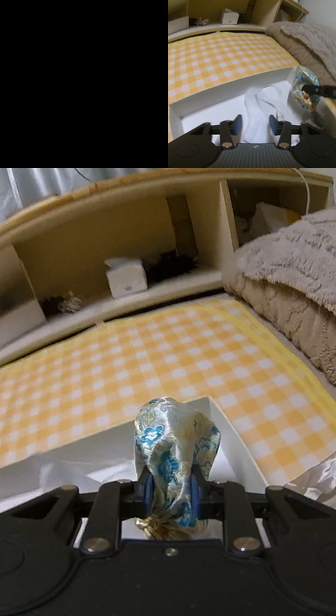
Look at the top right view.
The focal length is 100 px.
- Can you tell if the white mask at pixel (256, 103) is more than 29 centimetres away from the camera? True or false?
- False
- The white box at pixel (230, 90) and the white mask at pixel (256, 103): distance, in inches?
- 2.5 inches
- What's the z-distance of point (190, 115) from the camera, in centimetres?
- 15.5 centimetres
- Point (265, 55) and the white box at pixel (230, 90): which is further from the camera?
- Point (265, 55)
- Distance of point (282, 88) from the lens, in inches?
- 10.4 inches
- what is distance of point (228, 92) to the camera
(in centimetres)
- 19.0 centimetres
